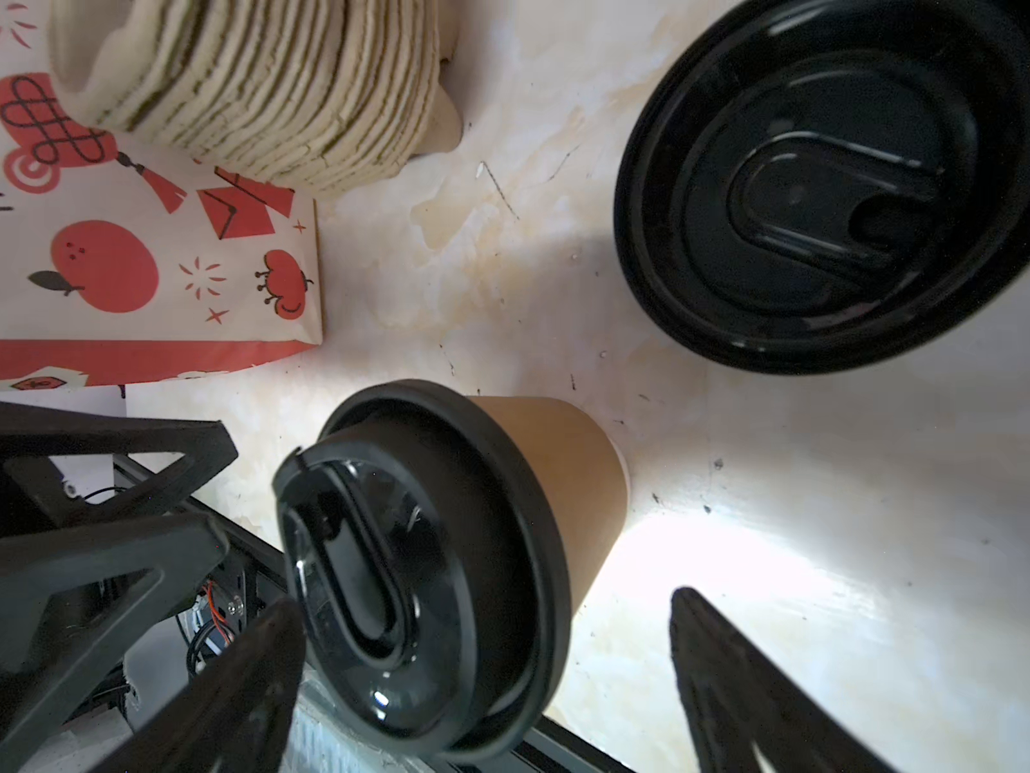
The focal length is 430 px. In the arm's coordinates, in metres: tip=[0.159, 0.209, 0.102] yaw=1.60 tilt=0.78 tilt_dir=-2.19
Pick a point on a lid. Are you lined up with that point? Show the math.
Lid: at (852, 172)
Spot straight below the gripper: (489, 619)
Offset right in the picture ≈ 0.061 m
Offset up in the picture ≈ 0.098 m
Picture right, in the arm's axes = (cos(yaw), sin(yaw)) = (cos(1.60), sin(1.60)) = (-0.029, 1.000)
Picture up, in the arm's axes = (-sin(yaw), cos(yaw)) = (-1.000, -0.029)
Move = offset right · picture right + offset up · picture up = 0.061 · (-0.029, 1.000) + 0.098 · (-1.000, -0.029) = (-0.100, 0.058) m
Goal = tip + move = (0.159, 0.209) + (-0.100, 0.058) = (0.059, 0.267) m
Length of the move = √((-0.100)² + 0.058²) = 0.116 m
Lined up (within 0.02 m)? 0.116 ≥ 0.02, so no
